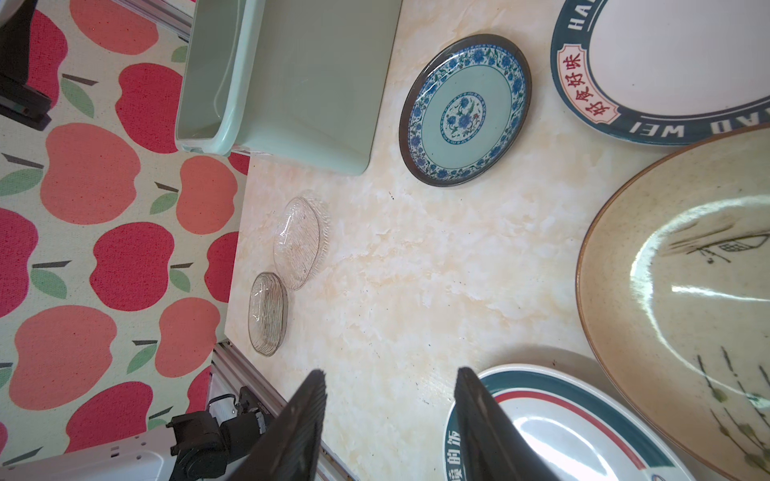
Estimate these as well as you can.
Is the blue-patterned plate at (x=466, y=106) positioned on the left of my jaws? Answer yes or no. No
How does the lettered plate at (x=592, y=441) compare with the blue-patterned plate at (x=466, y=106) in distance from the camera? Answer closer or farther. Closer
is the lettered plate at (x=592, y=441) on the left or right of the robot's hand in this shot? Right
